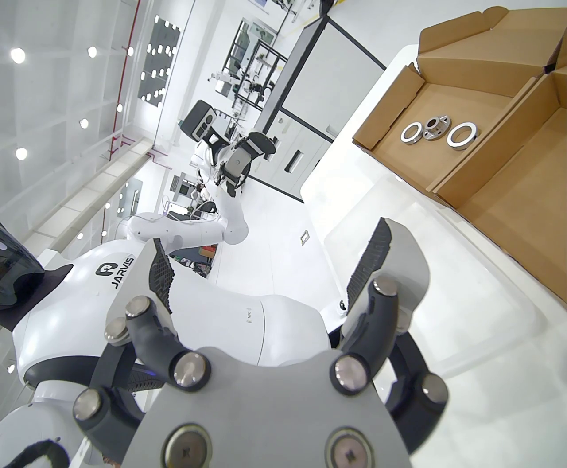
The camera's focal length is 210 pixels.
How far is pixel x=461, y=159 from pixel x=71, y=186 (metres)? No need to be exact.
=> 6.8
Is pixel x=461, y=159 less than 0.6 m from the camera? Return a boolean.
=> True
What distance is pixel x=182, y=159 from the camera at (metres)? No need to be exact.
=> 6.3
